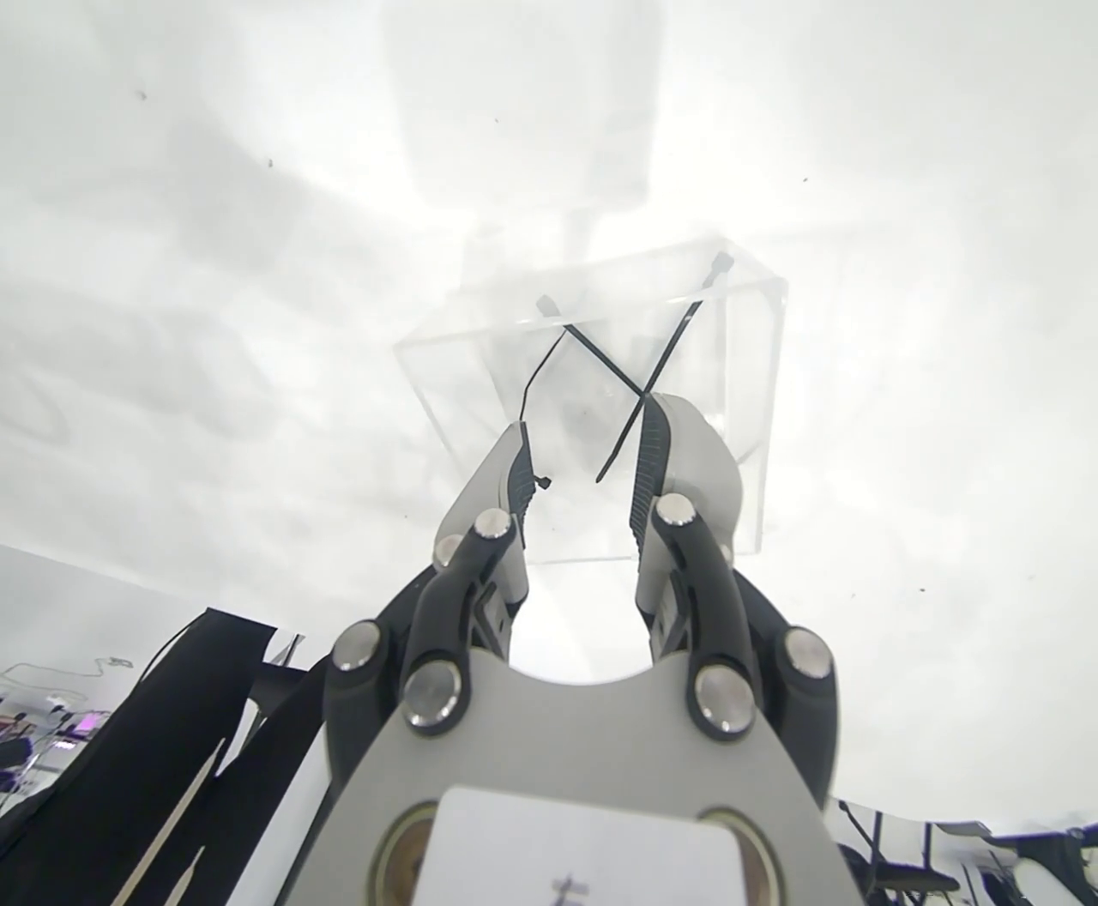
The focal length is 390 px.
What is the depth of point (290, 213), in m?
0.118
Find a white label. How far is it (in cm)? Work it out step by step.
Pixel: (497, 848)
Edge pixels: (428, 846), (738, 846)
Apparent span = 738 - 428 = 310 px
True span ≈ 3.8 cm
Distance = focal length × true span / apparent span = 390 × 3.8 / 310 = 4.8 cm
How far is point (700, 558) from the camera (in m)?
0.076
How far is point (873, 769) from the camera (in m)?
0.345
